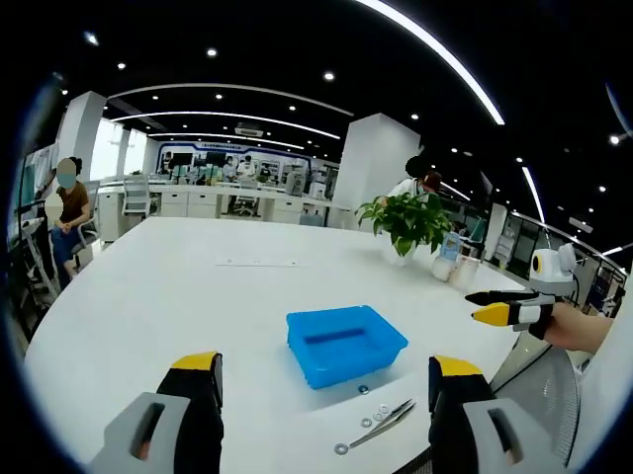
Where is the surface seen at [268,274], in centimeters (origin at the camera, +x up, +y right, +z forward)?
(-4.8, -15.9, 53.6)

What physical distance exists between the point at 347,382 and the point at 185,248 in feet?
1.992

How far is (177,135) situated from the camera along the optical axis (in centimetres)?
390.6

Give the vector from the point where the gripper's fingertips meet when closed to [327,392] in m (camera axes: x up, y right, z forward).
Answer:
(-0.126, -0.004, 0.123)

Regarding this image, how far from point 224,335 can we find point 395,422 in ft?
0.946

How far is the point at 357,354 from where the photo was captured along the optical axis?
321 mm

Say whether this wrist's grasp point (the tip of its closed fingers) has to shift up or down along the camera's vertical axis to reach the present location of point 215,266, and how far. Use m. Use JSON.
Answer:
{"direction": "up", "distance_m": 0.031}

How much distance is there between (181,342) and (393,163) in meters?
3.300

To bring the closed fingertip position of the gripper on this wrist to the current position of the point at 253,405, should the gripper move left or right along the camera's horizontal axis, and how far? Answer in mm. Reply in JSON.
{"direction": "left", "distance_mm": 94}

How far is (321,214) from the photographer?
151.85 inches

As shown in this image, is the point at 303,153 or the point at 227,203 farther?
the point at 303,153

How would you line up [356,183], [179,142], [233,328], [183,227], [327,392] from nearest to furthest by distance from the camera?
1. [327,392]
2. [233,328]
3. [183,227]
4. [356,183]
5. [179,142]

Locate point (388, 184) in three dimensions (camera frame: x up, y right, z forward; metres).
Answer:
(1.095, 0.909, 2.953)

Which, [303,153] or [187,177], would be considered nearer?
[187,177]

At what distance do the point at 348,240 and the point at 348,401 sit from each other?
0.894 metres

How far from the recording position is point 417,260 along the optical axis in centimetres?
100.5

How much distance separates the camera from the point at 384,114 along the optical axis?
260.8 cm

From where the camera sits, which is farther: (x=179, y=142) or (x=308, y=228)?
(x=179, y=142)

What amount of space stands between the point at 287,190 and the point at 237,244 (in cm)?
278.9

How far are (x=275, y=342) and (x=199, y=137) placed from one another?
6.105 meters

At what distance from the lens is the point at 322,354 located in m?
0.308

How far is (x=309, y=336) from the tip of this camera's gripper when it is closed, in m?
0.234

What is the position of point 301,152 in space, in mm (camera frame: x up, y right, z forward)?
(2762, -729, 5039)

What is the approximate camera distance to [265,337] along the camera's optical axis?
31.7 cm

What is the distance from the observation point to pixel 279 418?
0.608 ft

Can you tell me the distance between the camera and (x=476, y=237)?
162.3 cm

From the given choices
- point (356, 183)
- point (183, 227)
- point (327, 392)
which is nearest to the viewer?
point (327, 392)
